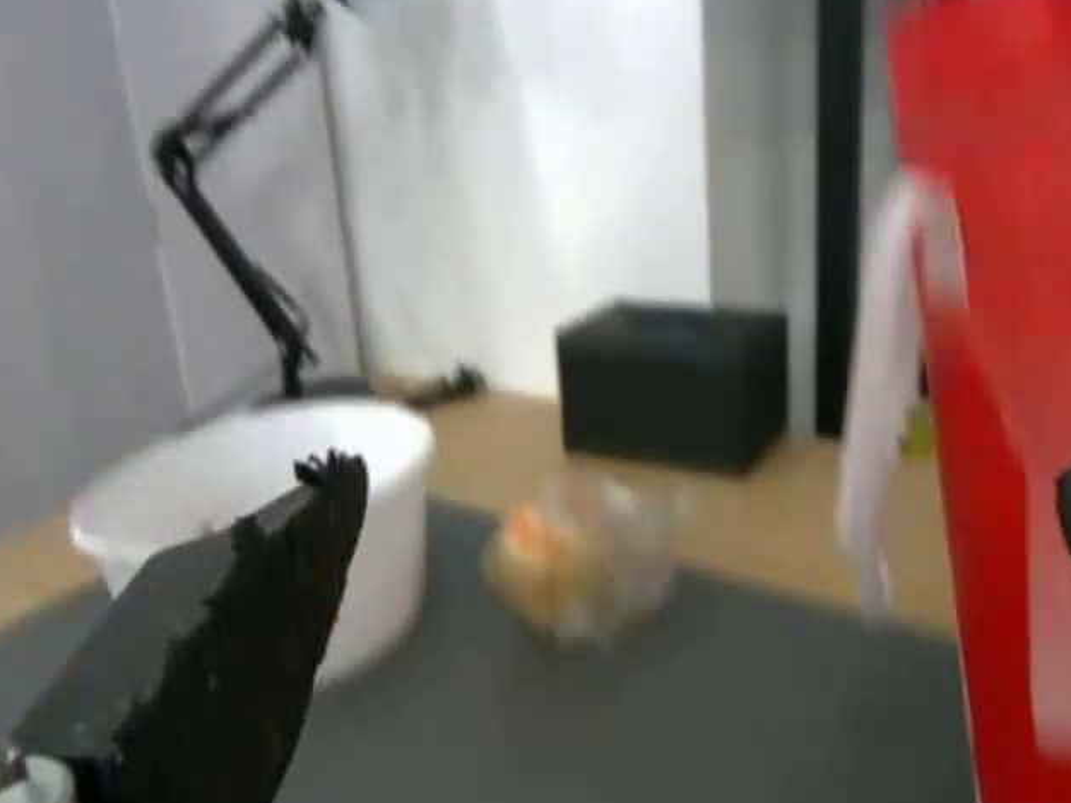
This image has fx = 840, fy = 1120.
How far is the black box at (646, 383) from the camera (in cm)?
82.9
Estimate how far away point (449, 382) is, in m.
1.033
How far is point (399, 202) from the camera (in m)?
1.065
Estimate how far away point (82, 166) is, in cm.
114.4
